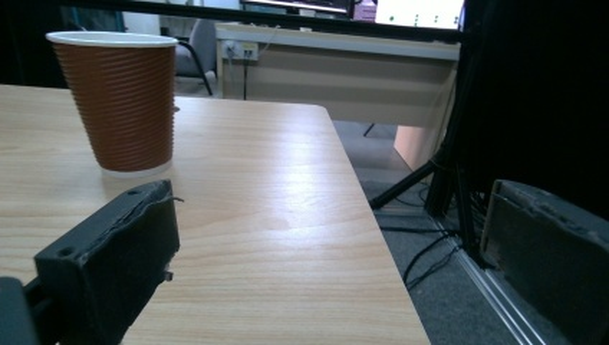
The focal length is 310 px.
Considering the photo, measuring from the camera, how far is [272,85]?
1.572 m

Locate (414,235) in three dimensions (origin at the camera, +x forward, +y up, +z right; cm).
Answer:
(132.8, -26.8, 47.2)

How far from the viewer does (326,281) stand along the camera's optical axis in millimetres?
181

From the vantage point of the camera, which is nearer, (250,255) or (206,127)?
(250,255)

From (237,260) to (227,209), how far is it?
5.9cm

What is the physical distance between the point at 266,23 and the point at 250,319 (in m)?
1.143

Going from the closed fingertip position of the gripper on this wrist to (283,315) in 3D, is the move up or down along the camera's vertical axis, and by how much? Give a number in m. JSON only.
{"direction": "down", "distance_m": 0.066}

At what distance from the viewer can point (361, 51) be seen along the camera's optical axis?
1492mm

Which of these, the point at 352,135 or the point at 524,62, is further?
the point at 352,135

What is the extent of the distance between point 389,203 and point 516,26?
2.841ft

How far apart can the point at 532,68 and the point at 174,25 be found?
498.2 cm

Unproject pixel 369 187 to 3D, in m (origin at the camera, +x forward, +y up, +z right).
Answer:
(1.698, -0.084, 0.360)

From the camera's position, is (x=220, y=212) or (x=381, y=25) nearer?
(x=220, y=212)

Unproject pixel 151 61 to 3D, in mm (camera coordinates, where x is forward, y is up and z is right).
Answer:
(230, 82, -113)

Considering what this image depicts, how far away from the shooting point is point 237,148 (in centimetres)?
34.8

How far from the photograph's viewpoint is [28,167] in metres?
0.269

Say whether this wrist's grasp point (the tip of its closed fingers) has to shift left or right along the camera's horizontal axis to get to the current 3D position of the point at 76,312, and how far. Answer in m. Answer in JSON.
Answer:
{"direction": "left", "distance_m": 0.050}

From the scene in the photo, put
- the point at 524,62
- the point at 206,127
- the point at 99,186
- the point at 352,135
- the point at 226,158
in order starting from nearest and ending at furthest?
1. the point at 99,186
2. the point at 226,158
3. the point at 206,127
4. the point at 524,62
5. the point at 352,135

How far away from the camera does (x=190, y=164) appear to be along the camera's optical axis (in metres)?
0.301

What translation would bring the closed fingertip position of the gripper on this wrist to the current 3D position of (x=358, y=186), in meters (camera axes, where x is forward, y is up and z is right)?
(0.179, -0.006, 0.042)

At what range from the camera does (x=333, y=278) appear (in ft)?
0.600

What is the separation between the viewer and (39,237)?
7.53 inches

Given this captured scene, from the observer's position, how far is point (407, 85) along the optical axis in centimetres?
159.6

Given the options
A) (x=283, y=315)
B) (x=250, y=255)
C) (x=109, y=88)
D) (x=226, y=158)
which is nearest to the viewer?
(x=283, y=315)

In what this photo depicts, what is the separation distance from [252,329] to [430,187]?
141.9cm

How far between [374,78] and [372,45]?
16.2cm

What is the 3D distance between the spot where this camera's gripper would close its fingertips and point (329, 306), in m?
0.083
